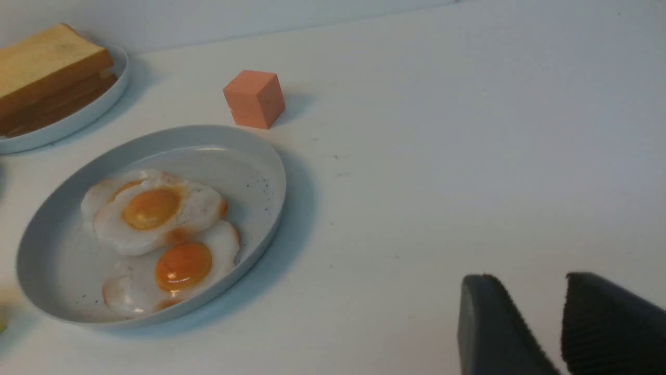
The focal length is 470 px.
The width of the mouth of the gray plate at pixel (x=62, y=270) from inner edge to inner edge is 6.9 inches.
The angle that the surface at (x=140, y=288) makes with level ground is 3 deg.
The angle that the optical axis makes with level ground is 43 deg.
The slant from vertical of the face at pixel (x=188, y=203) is 80 deg.
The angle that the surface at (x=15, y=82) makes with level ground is 4 deg.
